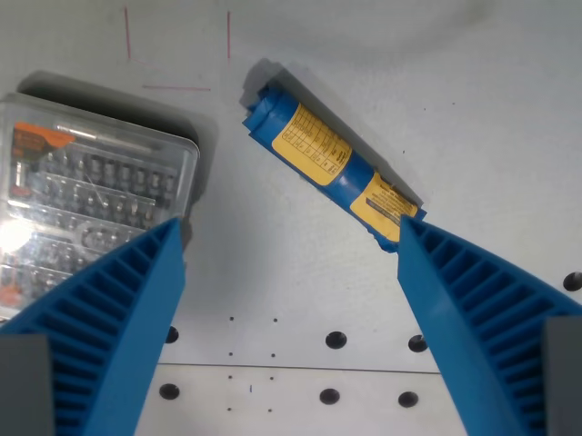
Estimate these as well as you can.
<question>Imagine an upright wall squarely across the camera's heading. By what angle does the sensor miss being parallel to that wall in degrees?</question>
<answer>67</answer>
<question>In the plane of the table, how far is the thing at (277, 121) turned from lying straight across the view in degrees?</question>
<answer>41</answer>
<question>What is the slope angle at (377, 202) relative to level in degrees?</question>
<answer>10</answer>
